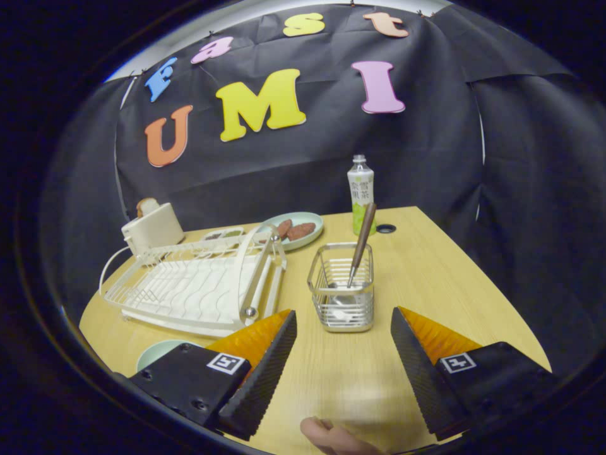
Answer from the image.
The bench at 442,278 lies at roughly 27.8 cm from the camera.
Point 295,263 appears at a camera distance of 42.8 cm.
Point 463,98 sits 44.2 cm from the camera.
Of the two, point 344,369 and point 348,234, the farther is point 348,234.
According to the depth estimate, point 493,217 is 52.8 cm from the camera.
